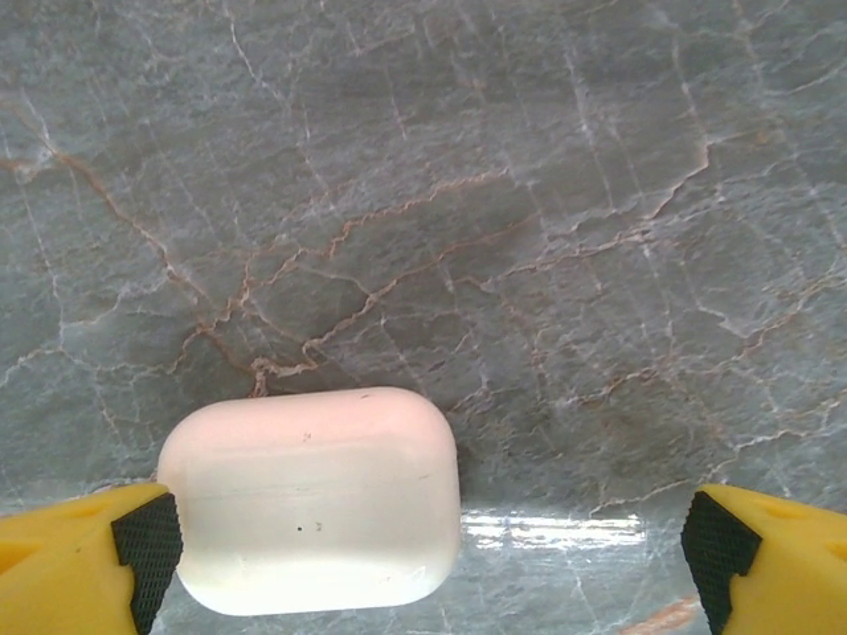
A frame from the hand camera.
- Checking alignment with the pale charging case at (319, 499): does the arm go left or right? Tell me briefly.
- Left, that's it.
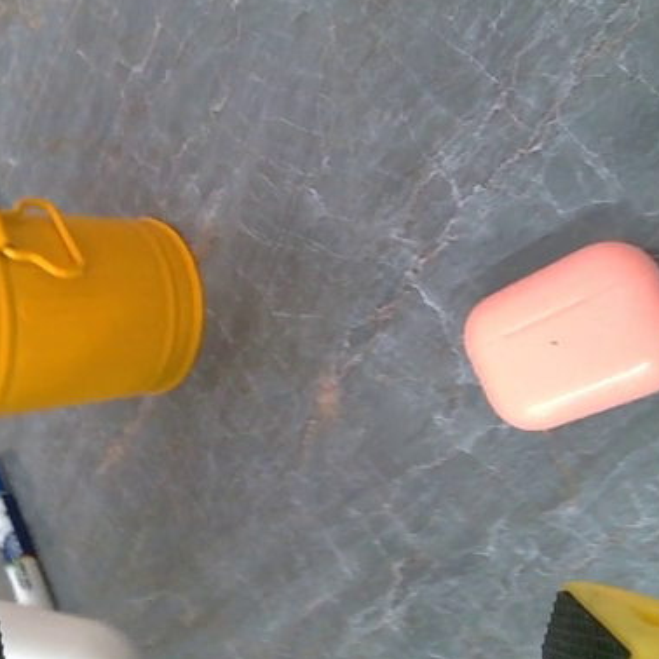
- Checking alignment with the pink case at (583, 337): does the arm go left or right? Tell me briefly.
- Right, that's it.
